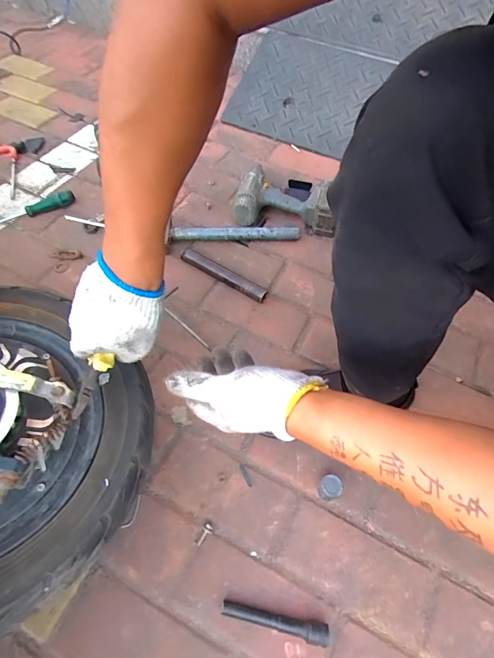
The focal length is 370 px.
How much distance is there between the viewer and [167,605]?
0.474 m

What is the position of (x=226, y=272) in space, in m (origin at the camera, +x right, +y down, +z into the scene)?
(-0.040, -0.110, 0.721)

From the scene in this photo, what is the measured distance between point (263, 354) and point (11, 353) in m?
0.381

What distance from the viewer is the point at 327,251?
771mm

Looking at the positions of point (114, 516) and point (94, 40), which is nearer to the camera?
point (114, 516)

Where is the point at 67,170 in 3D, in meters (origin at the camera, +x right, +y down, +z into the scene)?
(-0.456, -0.403, 0.949)

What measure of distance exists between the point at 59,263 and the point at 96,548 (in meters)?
0.577

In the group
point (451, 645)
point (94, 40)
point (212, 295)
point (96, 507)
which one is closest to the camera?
point (96, 507)

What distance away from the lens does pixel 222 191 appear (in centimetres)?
89.4

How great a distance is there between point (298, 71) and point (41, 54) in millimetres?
946

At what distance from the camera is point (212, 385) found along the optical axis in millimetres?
355

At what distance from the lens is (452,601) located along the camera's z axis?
1.567 ft

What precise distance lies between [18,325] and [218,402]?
0.304 meters

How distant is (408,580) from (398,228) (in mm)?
467

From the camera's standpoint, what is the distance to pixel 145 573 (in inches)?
19.41

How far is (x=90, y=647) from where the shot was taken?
0.461 metres

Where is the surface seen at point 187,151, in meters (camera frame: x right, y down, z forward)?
(-0.048, -0.143, 0.297)

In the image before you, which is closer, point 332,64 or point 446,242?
point 446,242

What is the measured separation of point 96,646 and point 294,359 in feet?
1.534

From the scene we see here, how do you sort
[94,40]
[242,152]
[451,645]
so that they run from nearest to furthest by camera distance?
1. [451,645]
2. [242,152]
3. [94,40]

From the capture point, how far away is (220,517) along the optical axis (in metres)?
0.524

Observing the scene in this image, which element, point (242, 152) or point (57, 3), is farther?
point (57, 3)

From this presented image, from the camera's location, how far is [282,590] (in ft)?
1.581
